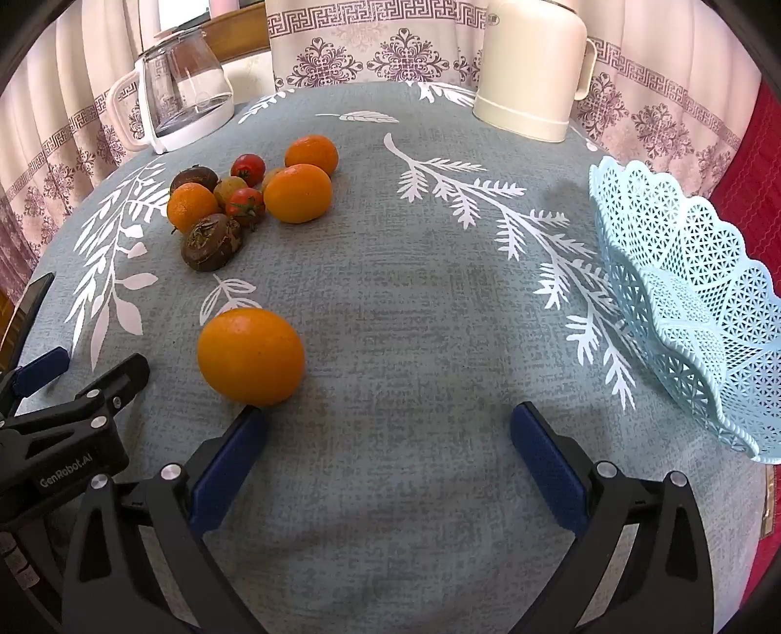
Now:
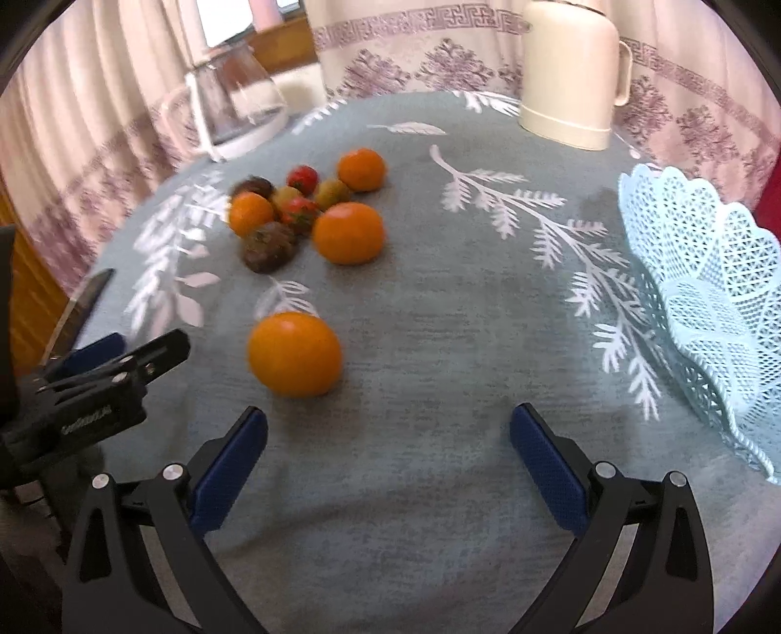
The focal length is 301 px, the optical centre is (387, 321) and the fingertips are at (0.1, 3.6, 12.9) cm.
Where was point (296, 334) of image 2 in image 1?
[254, 333]
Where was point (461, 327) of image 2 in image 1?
[428, 324]
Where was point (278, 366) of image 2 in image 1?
[237, 371]
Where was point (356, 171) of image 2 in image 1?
[307, 159]
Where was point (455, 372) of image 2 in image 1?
[425, 375]
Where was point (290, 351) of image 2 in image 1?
[249, 353]
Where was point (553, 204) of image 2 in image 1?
[513, 194]
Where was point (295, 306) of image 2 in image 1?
[242, 306]
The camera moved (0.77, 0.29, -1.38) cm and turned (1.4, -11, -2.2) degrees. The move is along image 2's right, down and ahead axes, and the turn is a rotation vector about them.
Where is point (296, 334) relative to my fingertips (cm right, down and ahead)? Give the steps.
In image 1: (254, 333)
Lens distortion: too large to triangulate
Depth by eye ~ 11.3 cm
Right of the camera = (x - centre x) * depth / focal length = (296 - 387) * 11.3 / 301 = -3.4 cm
Down from the camera = (y - centre y) * depth / focal length = (334 - 321) * 11.3 / 301 = 0.5 cm
From the fingertips = (right, down, depth) - fingertips = (-3.4, 0.5, 11.3) - (0.1, 3.6, 12.9) = (-3.5, -3.1, -1.6) cm
Is that point where the fingertips would close? no
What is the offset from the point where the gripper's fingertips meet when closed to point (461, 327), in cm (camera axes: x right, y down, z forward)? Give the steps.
In image 1: (428, 324)
Lens distortion: small
Corrected for the turn = (428, 324) rotated by (-1.4, 11, 2.2) degrees = (489, 334)
Shift in x = 489 - 461 = 28 px
Pixels from centre = 489 - 387 = 102 px
Depth = (focal length * move right - pixels from centre * move ahead) / shift = (301 * 0.77 - 102 * (-1.38)) / 28 = (231.77 - (-140.76)) / 28 = 372.53 / 28 = 13.3 cm
Right of the camera = (x - centre x) * depth / focal length = (461 - 387) * 13.3 / 301 = 3.3 cm
Down from the camera = (y - centre y) * depth / focal length = (327 - 321) * 13.3 / 301 = 0.3 cm
From the fingertips = (right, down, depth) - fingertips = (3.3, 0.3, 13.3) - (0.1, 3.6, 12.9) = (3.2, -3.3, 0.4) cm
Is that point where the fingertips would close? no
